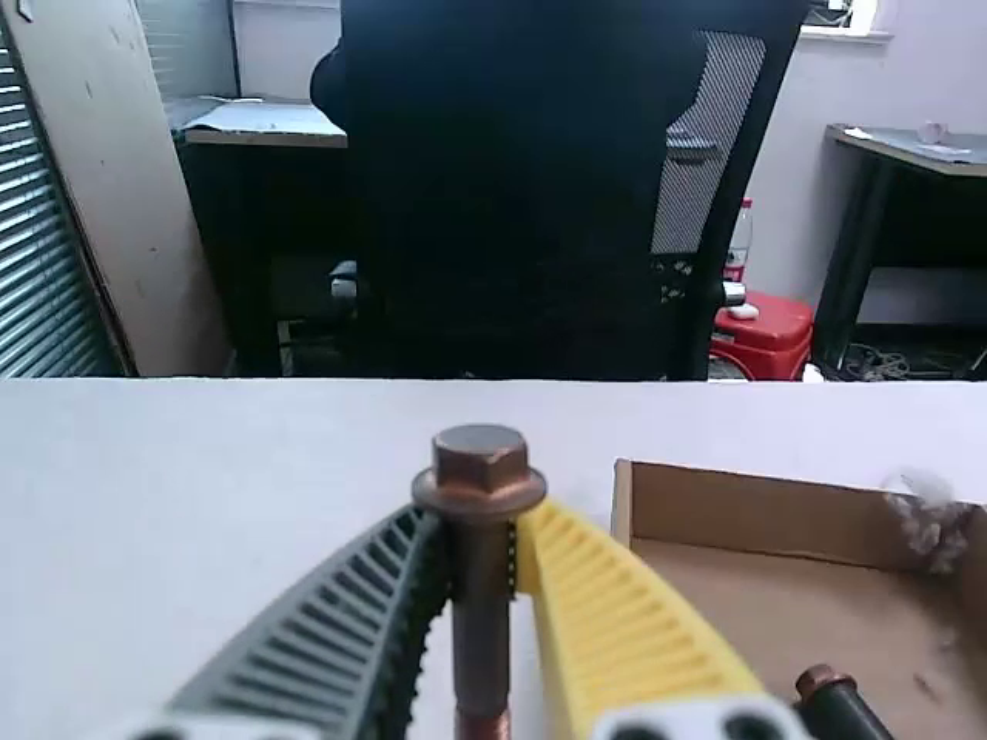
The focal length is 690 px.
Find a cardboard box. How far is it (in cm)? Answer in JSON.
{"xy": [804, 571], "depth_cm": 31.3}
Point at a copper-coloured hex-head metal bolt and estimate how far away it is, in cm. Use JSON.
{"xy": [478, 484], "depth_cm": 11.8}
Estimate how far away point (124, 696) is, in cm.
25.3
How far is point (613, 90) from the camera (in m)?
0.669
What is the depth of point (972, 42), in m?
1.831
